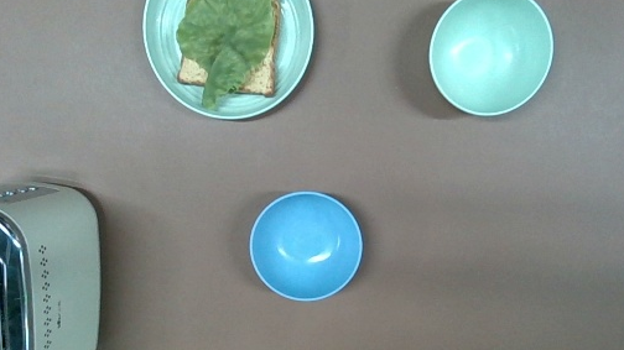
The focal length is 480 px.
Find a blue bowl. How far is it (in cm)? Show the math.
Location: (306, 238)
Edges: (249, 246), (362, 246)
Size in the image = 362 - 249 = 113 px
True size: about 14.0 cm
Depth = focal length * true size / size in the image = 480 * 14.0 / 113 = 59.5 cm
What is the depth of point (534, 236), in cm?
61.7
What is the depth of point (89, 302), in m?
0.607
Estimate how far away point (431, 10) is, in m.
0.566
